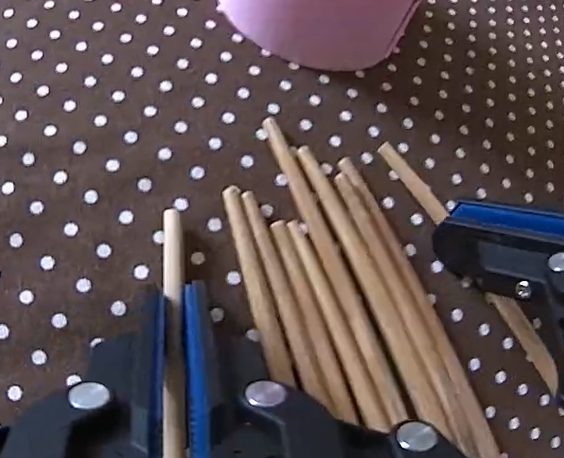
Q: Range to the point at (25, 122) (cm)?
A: Depth: 13.6 cm.
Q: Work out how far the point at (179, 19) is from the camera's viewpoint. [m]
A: It's 0.168 m away.
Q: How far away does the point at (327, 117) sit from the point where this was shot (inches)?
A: It's 6.5 in away.
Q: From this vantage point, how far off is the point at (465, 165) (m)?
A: Roughly 0.173 m from the viewpoint.
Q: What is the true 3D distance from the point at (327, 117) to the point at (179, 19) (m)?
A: About 0.067 m apart.
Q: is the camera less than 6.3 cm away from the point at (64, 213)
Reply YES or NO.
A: NO
